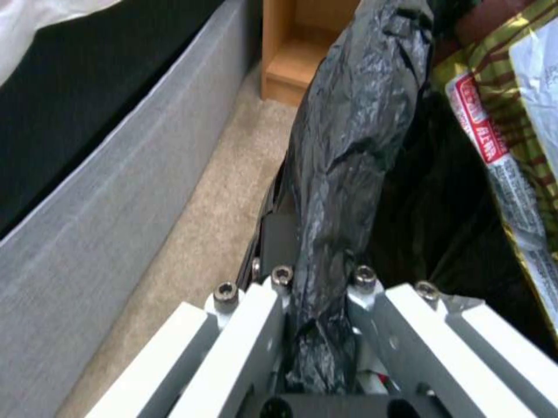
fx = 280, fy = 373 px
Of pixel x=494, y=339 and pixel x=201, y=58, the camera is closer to pixel x=494, y=339.
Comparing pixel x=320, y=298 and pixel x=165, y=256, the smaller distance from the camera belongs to pixel x=320, y=298.
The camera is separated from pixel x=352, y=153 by ninety-seven millimetres.
